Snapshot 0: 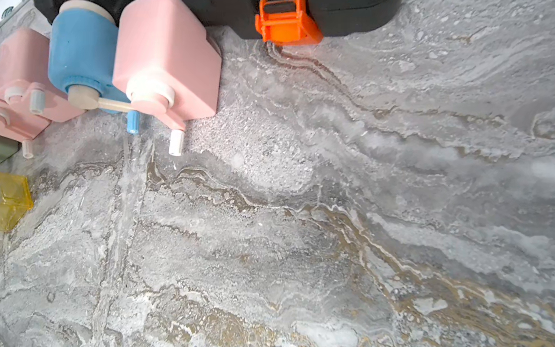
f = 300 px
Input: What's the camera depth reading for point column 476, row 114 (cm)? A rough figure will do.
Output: 20
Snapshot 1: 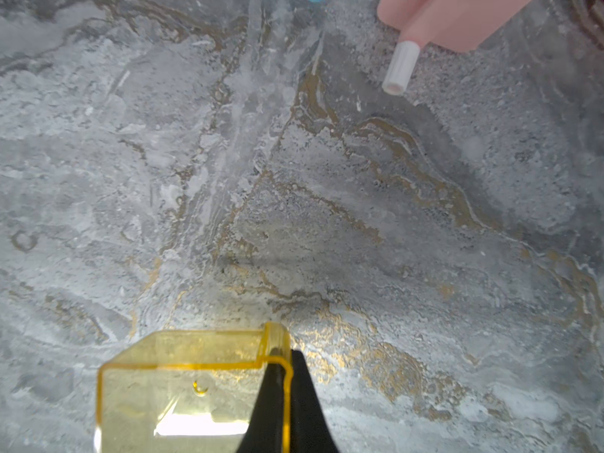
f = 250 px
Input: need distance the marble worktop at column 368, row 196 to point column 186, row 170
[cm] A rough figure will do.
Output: 10
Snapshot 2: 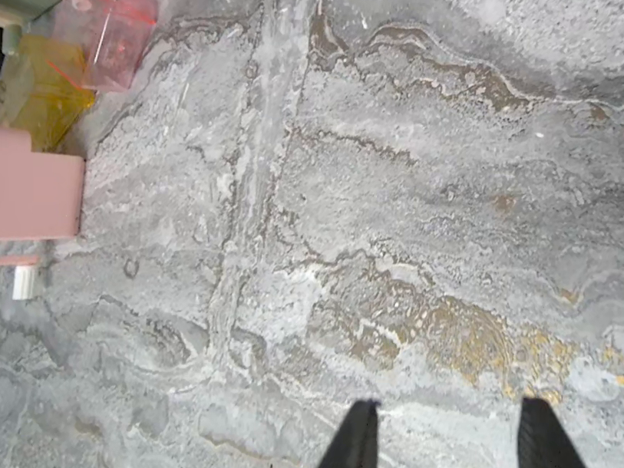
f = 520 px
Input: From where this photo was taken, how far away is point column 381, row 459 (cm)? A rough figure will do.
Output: 23
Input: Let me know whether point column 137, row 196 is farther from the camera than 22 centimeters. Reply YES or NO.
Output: YES.
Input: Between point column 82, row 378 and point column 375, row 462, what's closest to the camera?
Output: point column 375, row 462
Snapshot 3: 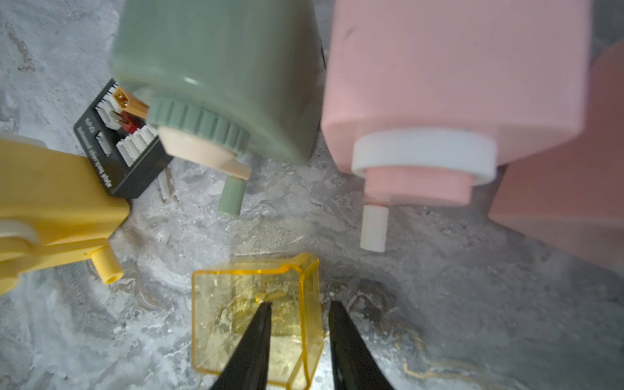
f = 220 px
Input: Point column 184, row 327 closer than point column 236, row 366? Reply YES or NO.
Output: NO.
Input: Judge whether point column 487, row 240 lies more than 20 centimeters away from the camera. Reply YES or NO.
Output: NO.
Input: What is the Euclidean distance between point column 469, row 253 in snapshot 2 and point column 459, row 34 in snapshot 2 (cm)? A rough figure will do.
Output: 9
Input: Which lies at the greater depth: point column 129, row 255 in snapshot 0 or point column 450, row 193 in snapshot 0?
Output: point column 129, row 255 in snapshot 0
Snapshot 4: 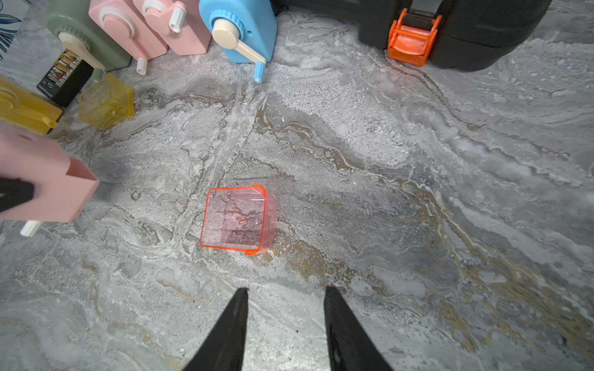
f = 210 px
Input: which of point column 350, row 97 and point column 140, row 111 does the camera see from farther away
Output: point column 140, row 111
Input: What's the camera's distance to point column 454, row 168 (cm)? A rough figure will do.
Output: 18
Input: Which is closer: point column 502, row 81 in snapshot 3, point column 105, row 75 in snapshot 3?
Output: point column 502, row 81 in snapshot 3
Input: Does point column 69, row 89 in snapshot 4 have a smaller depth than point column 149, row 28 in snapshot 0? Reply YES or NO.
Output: NO.
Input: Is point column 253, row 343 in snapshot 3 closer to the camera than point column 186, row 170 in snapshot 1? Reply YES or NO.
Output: YES.
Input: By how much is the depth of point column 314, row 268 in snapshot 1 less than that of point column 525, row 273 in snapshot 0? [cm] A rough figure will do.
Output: 3
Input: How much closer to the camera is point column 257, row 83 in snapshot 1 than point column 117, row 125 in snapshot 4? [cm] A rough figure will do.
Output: 16
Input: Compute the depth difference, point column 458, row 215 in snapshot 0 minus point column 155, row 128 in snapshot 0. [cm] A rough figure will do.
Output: -11
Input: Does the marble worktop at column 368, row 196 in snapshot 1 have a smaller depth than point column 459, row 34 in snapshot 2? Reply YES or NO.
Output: YES.
